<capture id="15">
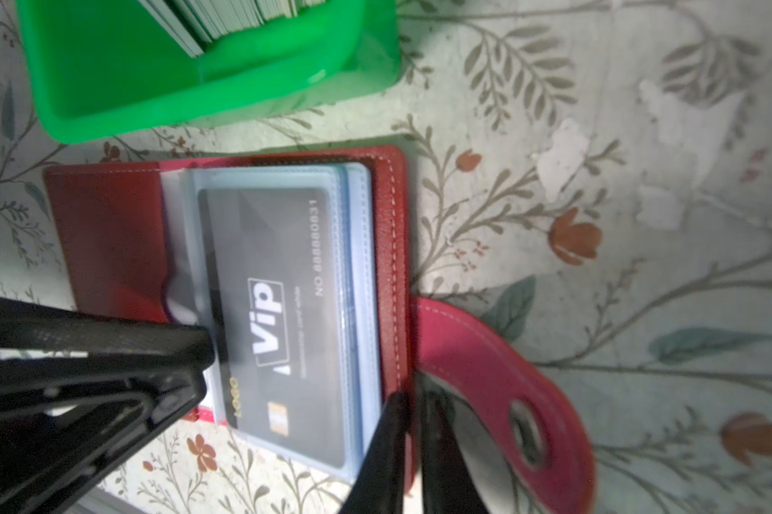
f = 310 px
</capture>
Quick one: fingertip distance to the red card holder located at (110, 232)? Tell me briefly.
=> About 14.2 centimetres straight-line.
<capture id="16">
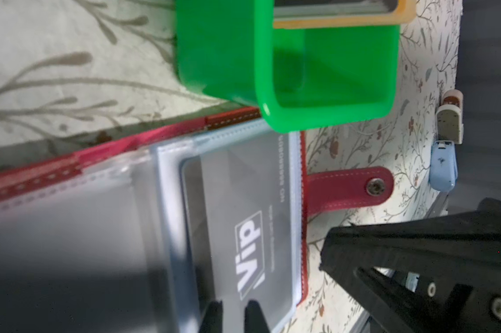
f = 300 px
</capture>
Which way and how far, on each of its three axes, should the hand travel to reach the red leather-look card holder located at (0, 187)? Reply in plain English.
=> 4.6 centimetres to the left, 5.5 centimetres up and 1.1 centimetres back, relative to the hand.
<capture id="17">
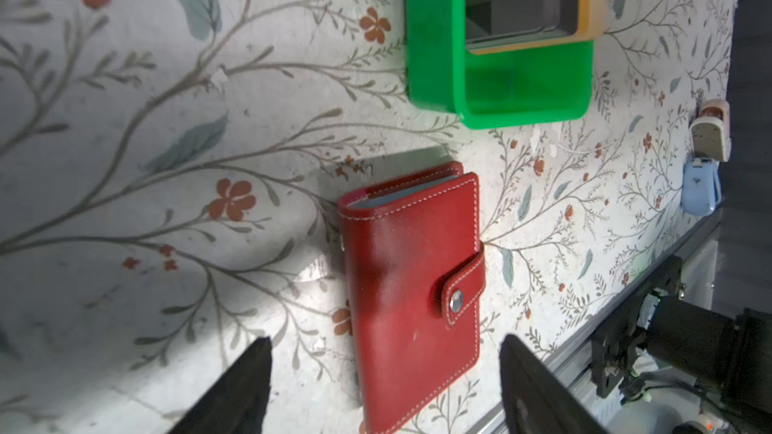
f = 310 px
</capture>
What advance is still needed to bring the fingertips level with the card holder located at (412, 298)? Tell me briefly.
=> Estimated 3.8 centimetres.
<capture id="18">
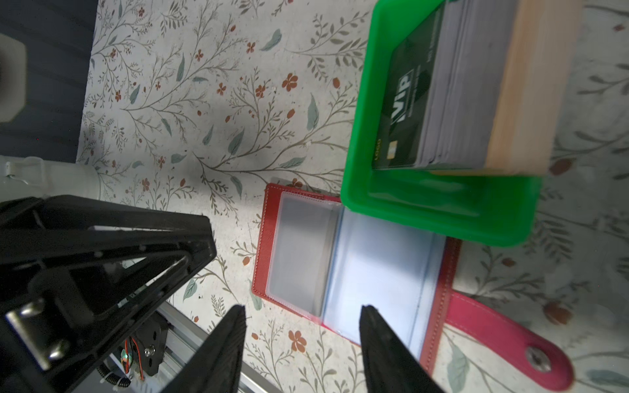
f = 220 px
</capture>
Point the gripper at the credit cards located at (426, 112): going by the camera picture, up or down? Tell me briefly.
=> It's up.
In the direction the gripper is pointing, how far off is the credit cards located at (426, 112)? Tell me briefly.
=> 6.2 centimetres in the pointing direction.
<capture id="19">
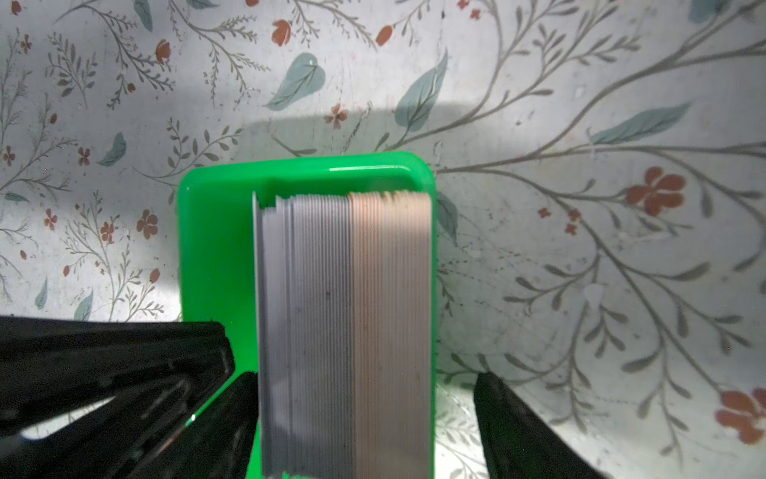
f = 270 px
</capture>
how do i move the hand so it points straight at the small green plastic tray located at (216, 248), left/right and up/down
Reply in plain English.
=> Needs 5.9 centimetres to the left and 3.6 centimetres up to point at the small green plastic tray located at (216, 248).
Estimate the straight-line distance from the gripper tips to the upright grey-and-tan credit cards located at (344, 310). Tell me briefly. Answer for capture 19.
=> Around 3.4 centimetres, I'd say.
